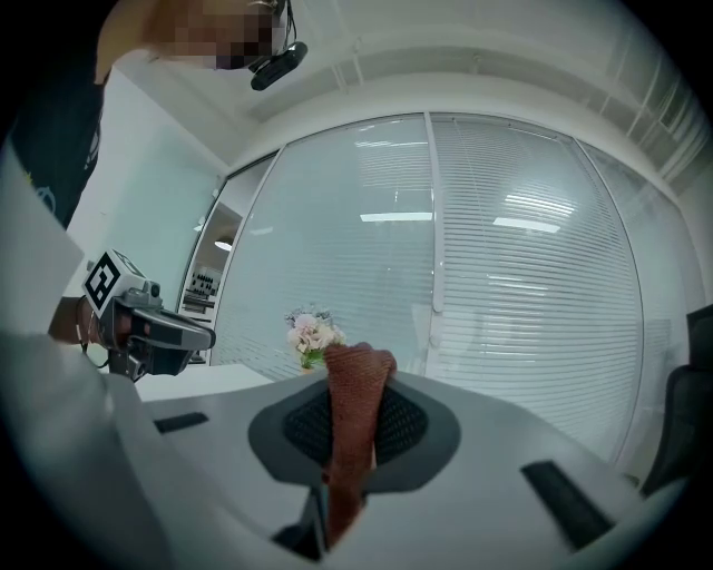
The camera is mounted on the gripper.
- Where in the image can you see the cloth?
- (x=352, y=418)
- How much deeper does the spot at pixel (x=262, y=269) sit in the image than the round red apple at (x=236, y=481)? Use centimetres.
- no round red apple in view
